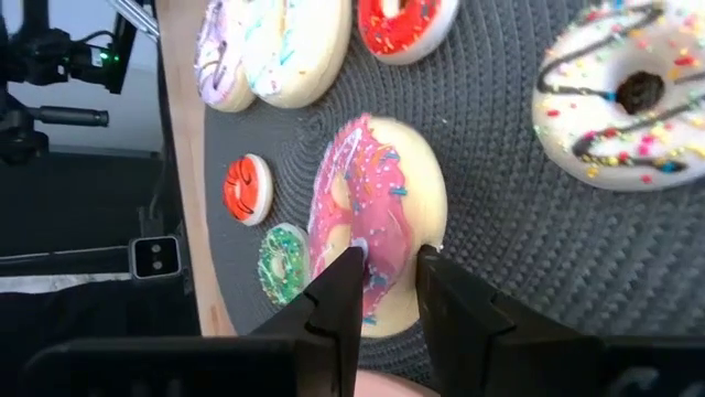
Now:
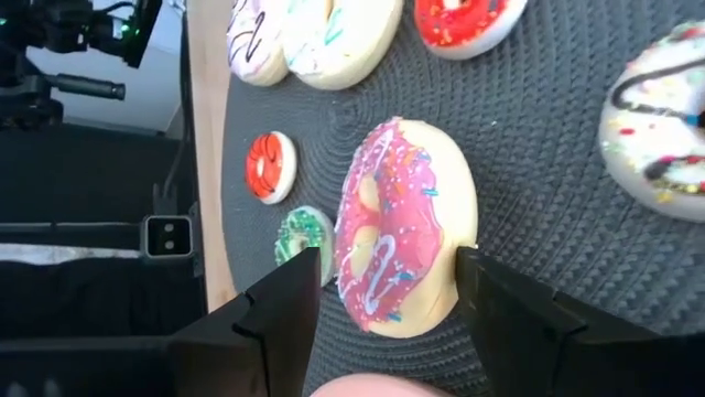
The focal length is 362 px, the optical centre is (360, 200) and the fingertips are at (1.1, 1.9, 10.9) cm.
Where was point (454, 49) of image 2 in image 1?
[398, 54]
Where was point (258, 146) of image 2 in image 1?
[233, 170]
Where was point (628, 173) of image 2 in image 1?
[559, 152]
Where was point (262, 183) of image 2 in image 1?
[241, 206]
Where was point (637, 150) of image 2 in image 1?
[563, 129]
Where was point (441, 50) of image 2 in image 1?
[386, 57]
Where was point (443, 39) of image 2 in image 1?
[385, 46]
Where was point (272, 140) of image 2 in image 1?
[246, 163]
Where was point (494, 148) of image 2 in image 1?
[447, 145]
